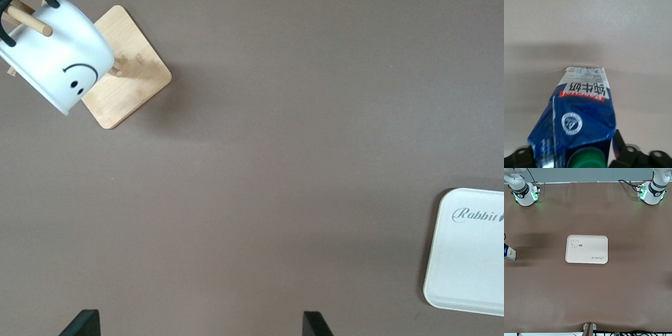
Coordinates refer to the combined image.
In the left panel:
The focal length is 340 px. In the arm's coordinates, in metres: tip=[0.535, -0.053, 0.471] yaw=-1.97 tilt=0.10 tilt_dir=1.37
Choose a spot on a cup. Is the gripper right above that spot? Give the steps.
Cup: pixel (53, 60)
Spot straight below the gripper: (243, 205)
Offset right in the picture ≈ -0.171 m
Offset up in the picture ≈ 0.183 m
Picture right, in the arm's axes = (cos(yaw), sin(yaw)) = (cos(-1.97), sin(-1.97)) = (-0.389, -0.921)
Picture up, in the arm's axes = (-sin(yaw), cos(yaw)) = (0.921, -0.389)
Move = offset right × picture right + offset up × picture up = -0.171 × (-0.389, -0.921) + 0.183 × (0.921, -0.389) = (0.235, 0.086) m
New position = tip + move = (0.535, -0.053) + (0.235, 0.086) = (0.770, 0.033) m
Length of the move = √(0.235² + 0.086²) = 0.250 m
Lined up (within 0.02 m)? 0.250 ≥ 0.02, so no
